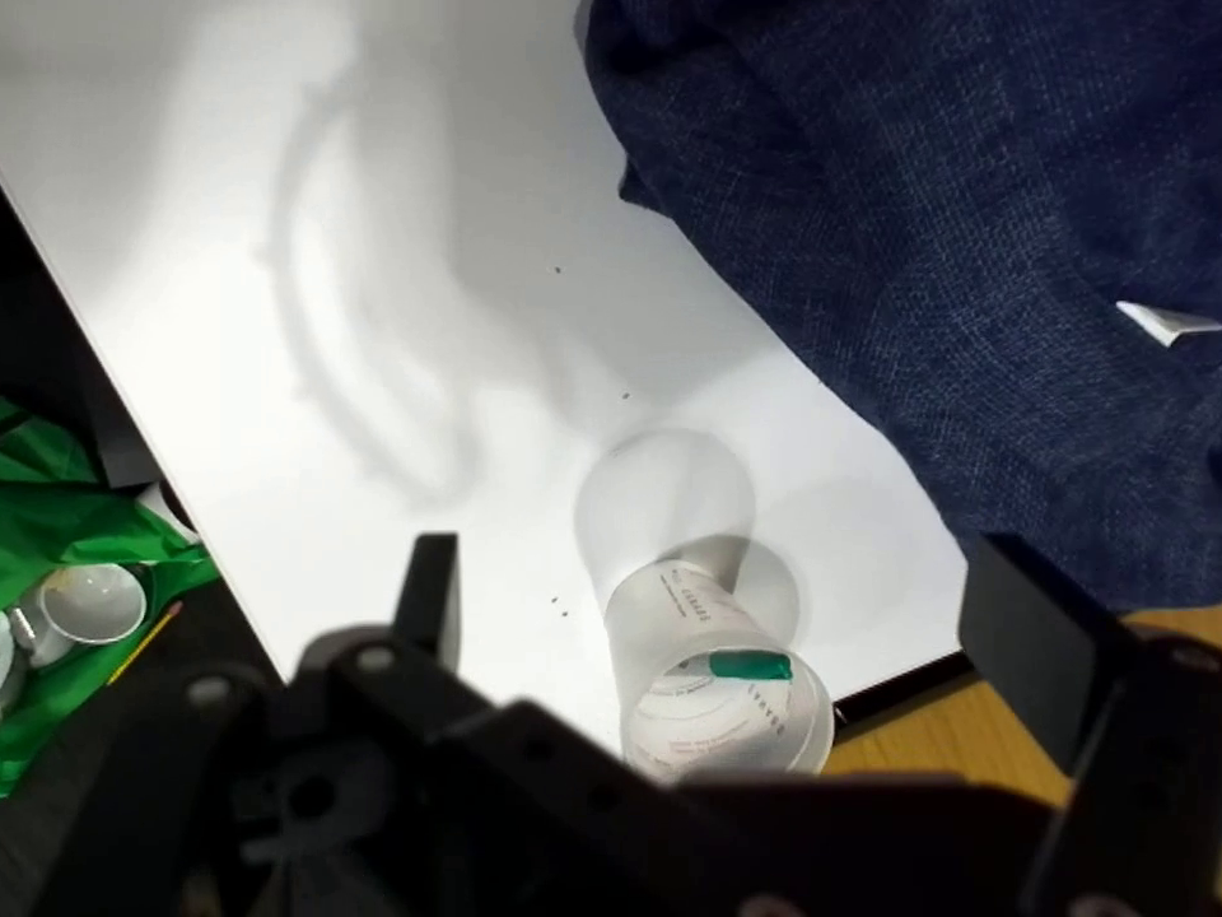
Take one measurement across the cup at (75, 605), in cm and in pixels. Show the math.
Physical size: about 10.4 cm
Edges: (62, 568), (89, 643)
Size in the image = sqrt((89 - 62)^2 + (643 - 568)^2) = 80 px
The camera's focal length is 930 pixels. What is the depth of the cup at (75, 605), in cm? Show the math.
Depth = focal length * physical size / size in the image = 930 * 10.4 / 80 = 120.9 cm
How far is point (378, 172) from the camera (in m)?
0.420
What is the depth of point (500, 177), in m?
0.427
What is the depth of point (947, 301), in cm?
41.0
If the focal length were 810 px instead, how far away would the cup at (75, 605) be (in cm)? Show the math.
Depth = focal length * physical size / size in the image = 810 * 10.4 / 80 = 105.3 cm
